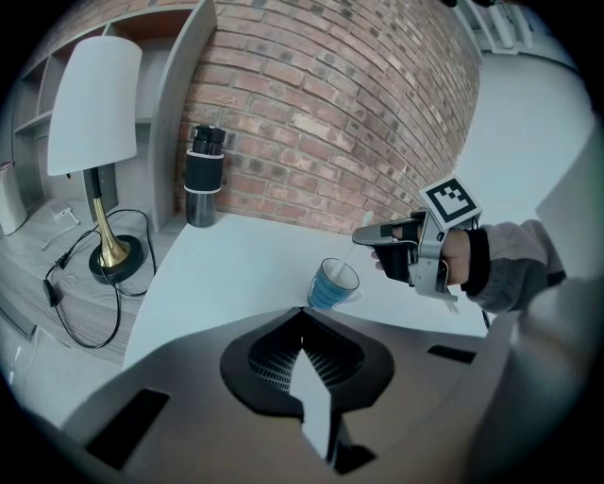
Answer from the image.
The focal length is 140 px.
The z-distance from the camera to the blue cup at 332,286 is 217mm.
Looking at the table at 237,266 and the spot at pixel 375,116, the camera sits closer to the table at 237,266.
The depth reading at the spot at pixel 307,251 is 445mm.
